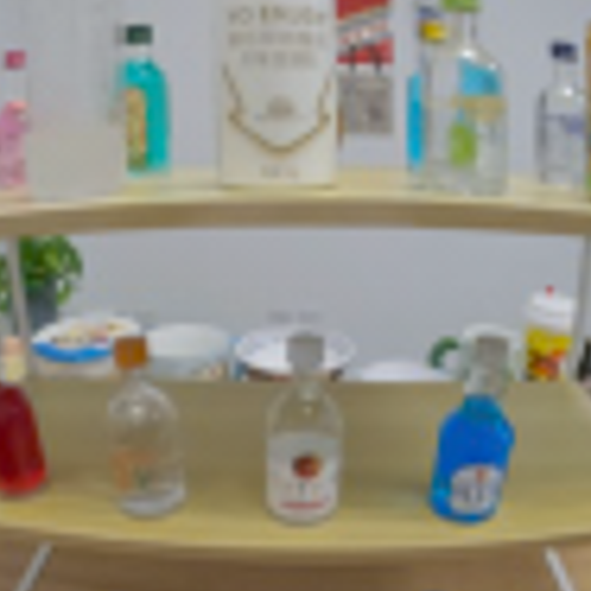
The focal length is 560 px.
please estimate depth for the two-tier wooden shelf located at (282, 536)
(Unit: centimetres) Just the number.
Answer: 26.6
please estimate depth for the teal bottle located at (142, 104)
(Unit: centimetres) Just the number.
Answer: 32.0
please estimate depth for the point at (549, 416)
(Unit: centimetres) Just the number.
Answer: 38.4
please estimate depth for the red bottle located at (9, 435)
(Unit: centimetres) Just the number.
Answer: 27.1
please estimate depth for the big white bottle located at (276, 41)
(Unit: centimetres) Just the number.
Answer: 20.6
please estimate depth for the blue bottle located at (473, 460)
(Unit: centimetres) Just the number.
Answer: 26.0
